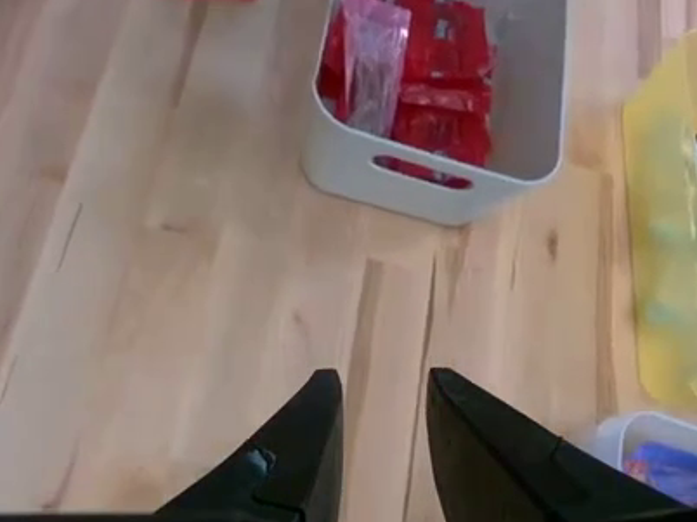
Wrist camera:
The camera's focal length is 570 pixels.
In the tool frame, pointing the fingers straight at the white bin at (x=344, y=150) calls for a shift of 10 millimeters left and 26 millimeters up.
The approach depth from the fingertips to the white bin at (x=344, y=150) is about 207 millimeters.
